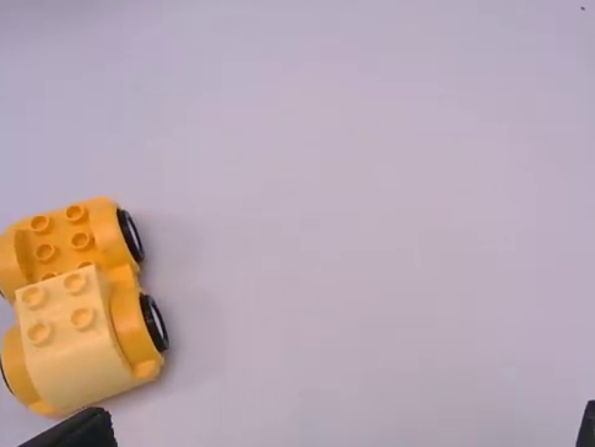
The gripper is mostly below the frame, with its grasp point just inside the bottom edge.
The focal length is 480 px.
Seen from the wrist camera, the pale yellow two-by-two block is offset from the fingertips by 10.4 cm to the left.
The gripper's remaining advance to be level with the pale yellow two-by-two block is 7.9 cm.
